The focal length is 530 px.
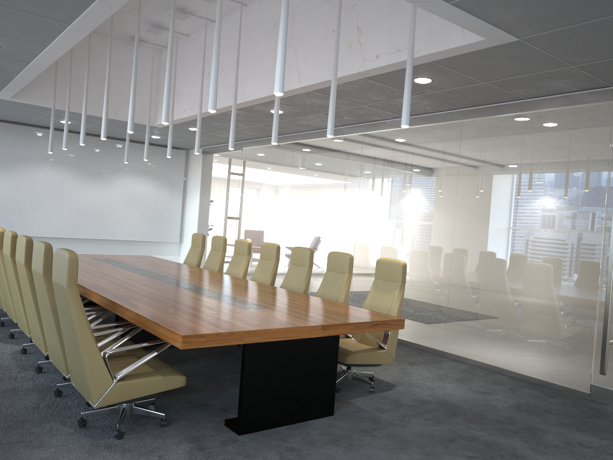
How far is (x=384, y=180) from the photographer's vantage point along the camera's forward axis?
28.2ft

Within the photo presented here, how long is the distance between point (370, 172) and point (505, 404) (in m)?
4.44

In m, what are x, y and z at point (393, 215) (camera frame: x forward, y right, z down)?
(8.41, 1.38, -0.23)

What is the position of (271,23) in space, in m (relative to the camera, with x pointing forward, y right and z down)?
(7.52, -0.50, -2.92)

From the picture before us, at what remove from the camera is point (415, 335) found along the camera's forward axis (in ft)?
26.0

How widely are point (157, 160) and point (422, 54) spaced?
9964 millimetres

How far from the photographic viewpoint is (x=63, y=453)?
12.2 feet

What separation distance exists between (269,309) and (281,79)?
2226mm

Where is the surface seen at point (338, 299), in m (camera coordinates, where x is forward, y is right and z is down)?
(6.51, 0.39, 0.85)

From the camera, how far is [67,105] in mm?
8467

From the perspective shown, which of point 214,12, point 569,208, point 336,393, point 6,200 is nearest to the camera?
point 336,393

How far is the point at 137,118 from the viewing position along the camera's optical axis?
10.5 metres

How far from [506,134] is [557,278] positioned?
1964 millimetres

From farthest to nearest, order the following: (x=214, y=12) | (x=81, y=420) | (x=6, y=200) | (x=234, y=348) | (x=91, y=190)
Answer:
(x=91, y=190) → (x=6, y=200) → (x=214, y=12) → (x=234, y=348) → (x=81, y=420)

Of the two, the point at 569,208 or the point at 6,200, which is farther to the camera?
the point at 6,200

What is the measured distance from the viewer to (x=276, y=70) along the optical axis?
3739 mm

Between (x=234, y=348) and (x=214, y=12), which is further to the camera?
(x=214, y=12)

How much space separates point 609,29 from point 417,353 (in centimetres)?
482

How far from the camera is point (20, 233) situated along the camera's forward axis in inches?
473

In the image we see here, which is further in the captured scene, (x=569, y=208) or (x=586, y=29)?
(x=569, y=208)

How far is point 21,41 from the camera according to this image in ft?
19.2

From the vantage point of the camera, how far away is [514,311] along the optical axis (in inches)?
264

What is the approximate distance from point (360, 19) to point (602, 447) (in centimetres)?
491
